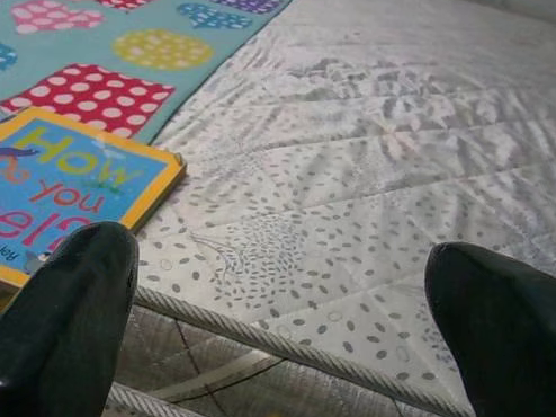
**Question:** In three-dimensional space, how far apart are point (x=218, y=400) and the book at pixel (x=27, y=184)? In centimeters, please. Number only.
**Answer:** 21.3

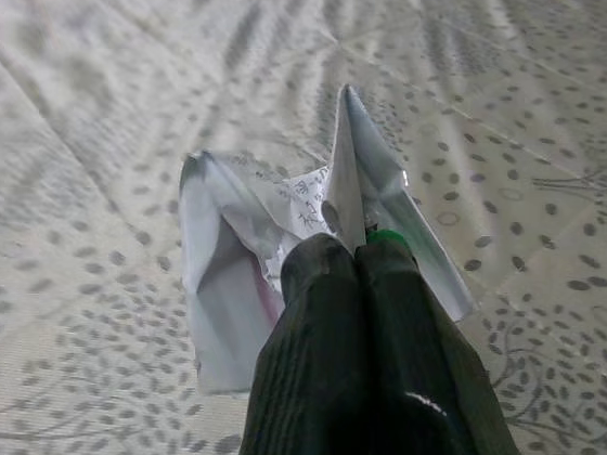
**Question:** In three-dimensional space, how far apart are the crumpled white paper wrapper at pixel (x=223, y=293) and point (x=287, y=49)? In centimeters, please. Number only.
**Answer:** 25.2

